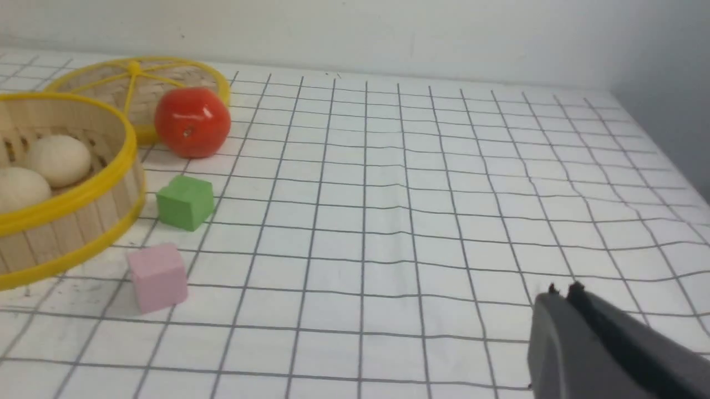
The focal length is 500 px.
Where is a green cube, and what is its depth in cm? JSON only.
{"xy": [186, 198], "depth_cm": 44.4}
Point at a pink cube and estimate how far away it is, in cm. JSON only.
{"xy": [158, 276], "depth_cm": 36.7}
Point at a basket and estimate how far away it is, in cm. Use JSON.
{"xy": [126, 82], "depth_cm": 60.2}
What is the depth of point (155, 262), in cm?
37.4
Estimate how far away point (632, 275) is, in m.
0.46
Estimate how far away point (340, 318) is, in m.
0.39
